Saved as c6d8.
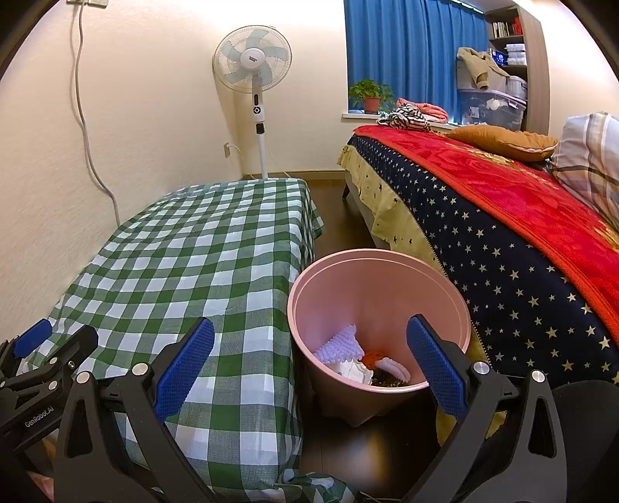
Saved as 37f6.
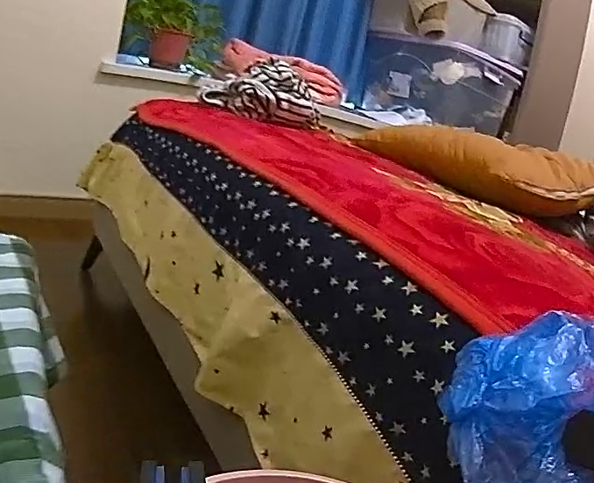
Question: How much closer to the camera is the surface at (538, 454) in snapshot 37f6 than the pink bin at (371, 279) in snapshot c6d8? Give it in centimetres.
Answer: 24.0 centimetres

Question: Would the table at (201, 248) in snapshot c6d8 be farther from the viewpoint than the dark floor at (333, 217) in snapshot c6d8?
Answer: no

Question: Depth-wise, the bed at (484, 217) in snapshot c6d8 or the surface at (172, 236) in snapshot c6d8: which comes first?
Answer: the bed at (484, 217) in snapshot c6d8

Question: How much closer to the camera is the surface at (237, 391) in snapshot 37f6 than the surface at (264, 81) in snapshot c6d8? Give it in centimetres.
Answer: 54.8 centimetres

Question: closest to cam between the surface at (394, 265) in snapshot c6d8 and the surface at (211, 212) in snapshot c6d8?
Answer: the surface at (394, 265) in snapshot c6d8

